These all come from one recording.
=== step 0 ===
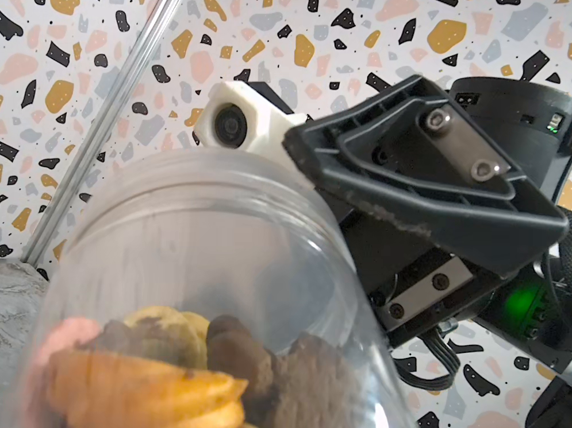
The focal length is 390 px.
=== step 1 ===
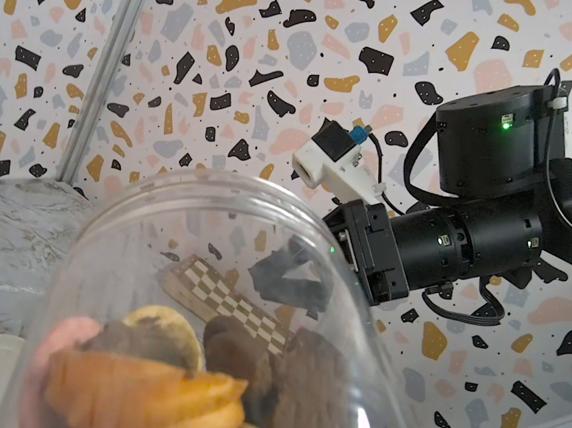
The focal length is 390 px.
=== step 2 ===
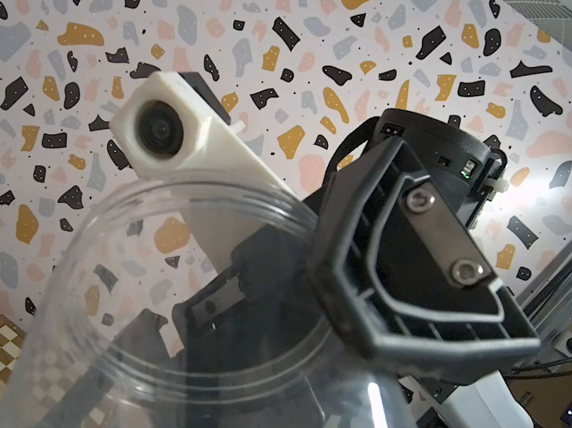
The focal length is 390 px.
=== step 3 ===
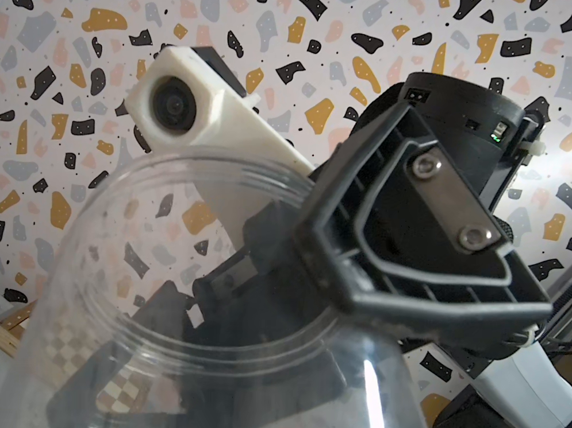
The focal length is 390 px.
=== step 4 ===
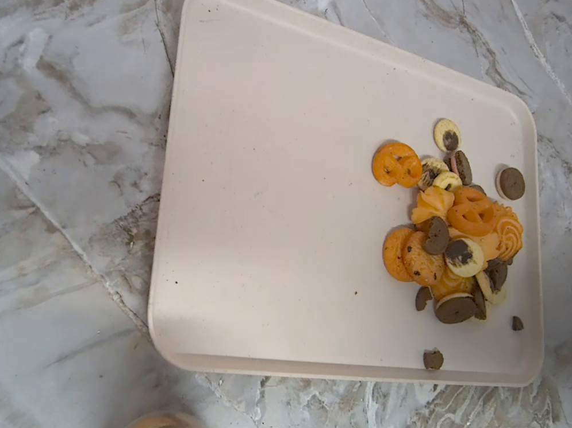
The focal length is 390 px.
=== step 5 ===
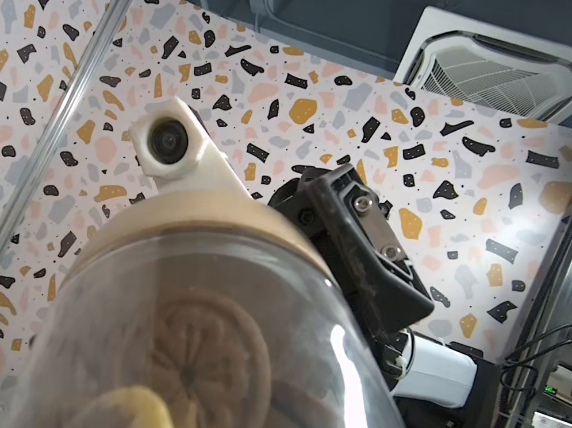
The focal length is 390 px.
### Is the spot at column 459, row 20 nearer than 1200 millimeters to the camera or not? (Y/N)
N

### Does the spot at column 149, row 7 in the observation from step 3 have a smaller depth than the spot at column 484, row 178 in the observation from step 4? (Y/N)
N

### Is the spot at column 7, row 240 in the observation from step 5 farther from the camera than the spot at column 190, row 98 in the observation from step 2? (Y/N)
Y

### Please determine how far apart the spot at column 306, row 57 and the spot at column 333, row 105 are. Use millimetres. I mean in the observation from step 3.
84 millimeters

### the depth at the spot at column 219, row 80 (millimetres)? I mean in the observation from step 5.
877 millimeters

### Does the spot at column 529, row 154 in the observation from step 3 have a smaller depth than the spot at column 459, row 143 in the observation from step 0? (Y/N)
N

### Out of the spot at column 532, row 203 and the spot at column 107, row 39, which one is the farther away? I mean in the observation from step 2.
the spot at column 532, row 203

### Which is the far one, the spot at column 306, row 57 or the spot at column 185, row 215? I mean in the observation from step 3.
the spot at column 306, row 57

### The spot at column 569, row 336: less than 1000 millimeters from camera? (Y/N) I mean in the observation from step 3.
Y

